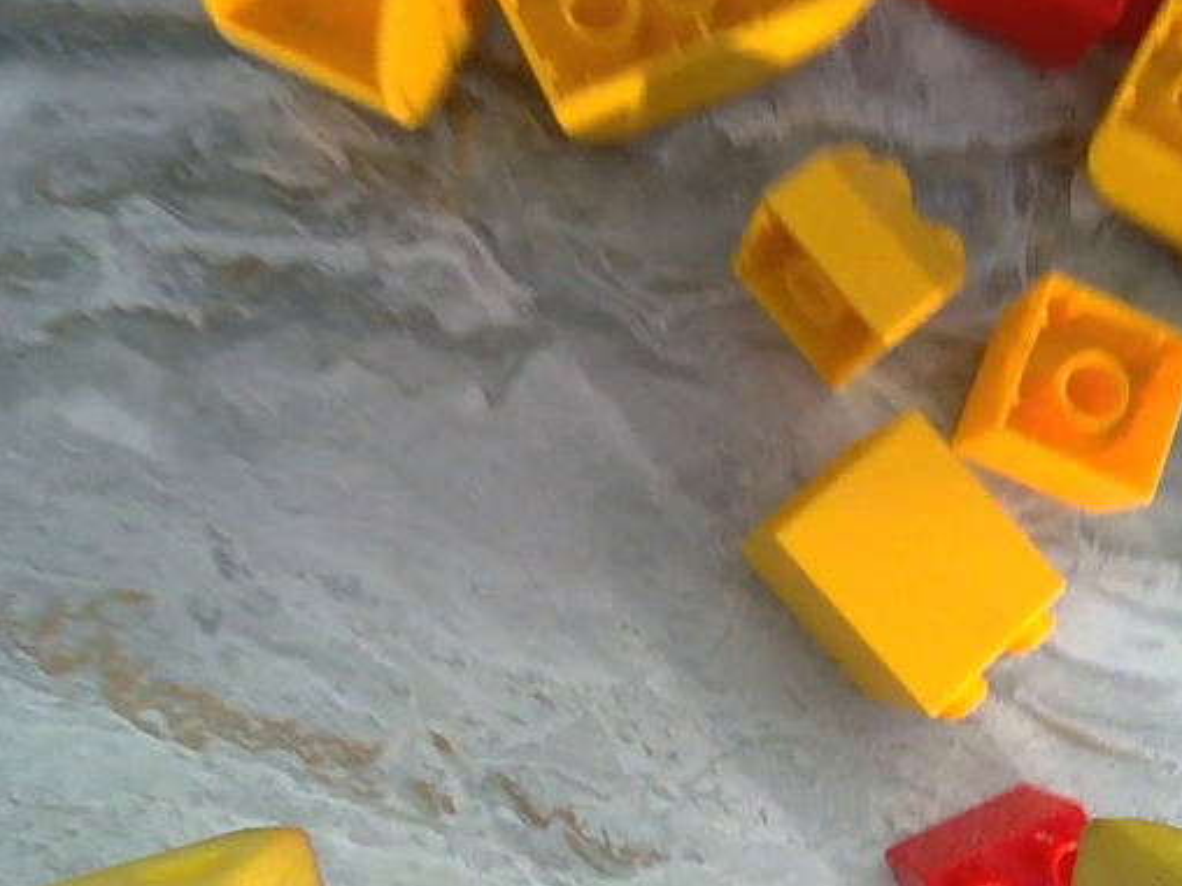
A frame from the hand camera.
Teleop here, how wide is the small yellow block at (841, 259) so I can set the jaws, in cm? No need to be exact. ~3 centimetres
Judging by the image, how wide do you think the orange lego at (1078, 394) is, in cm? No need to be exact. ~4 centimetres
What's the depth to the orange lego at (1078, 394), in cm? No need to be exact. ~16 centimetres
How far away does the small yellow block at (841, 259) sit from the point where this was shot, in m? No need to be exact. ~0.15 metres
